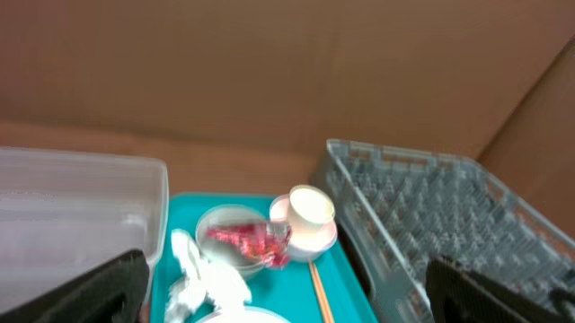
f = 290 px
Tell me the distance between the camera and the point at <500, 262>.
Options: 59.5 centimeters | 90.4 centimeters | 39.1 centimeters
59.5 centimeters
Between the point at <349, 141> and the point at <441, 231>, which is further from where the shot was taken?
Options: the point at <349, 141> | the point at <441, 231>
the point at <349, 141>
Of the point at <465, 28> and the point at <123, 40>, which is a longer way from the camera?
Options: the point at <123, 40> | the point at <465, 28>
the point at <465, 28>
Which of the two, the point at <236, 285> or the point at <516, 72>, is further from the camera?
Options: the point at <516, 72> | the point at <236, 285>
the point at <516, 72>
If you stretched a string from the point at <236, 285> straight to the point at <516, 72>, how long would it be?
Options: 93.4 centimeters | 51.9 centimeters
93.4 centimeters
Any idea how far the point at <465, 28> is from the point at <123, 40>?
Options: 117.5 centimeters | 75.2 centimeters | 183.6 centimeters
75.2 centimeters
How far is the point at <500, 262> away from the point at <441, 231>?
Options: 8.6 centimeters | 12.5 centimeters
12.5 centimeters
